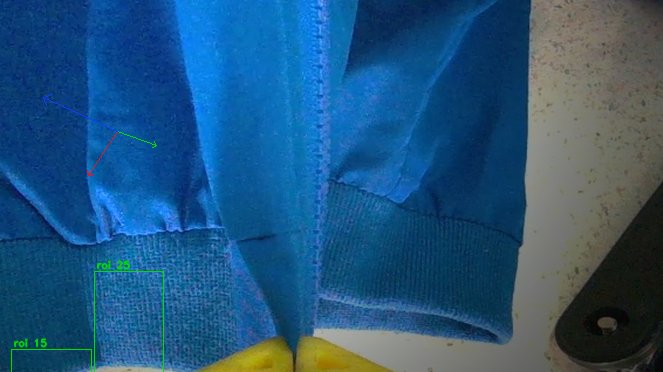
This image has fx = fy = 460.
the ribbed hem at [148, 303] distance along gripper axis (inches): 1.8
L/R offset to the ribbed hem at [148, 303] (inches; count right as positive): -1.9
